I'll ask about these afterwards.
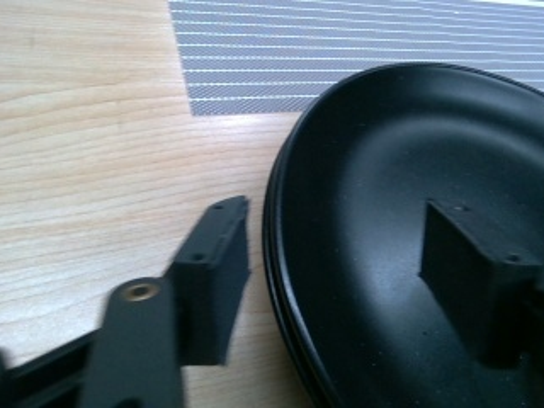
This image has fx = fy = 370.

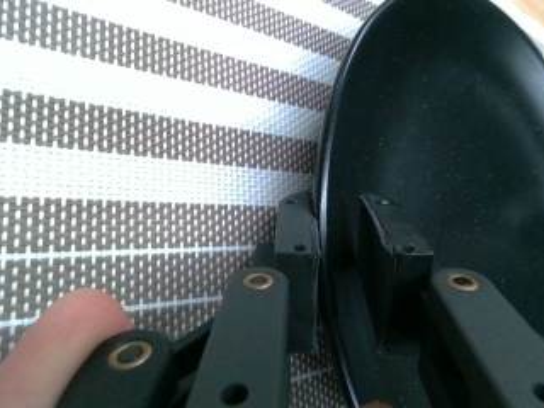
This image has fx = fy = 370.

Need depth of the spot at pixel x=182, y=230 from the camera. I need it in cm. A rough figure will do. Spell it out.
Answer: Ten centimetres
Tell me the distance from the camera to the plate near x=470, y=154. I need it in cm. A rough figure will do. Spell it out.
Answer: Seventeen centimetres
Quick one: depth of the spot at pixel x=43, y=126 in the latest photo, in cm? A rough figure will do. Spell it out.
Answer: Eight centimetres
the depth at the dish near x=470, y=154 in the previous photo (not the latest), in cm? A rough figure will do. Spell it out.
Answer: Nineteen centimetres
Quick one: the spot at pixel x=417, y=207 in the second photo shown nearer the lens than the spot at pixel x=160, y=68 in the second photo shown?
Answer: No
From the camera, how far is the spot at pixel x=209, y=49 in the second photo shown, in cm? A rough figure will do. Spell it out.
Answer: Eleven centimetres
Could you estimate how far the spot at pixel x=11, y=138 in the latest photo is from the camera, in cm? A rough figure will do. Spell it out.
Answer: Eight centimetres
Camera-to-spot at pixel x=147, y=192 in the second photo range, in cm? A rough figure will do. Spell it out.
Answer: Nine centimetres
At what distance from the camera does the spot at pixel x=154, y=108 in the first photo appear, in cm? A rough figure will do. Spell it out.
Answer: Twenty centimetres
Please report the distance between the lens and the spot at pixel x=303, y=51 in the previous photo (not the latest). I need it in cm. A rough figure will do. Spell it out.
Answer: Twenty-six centimetres
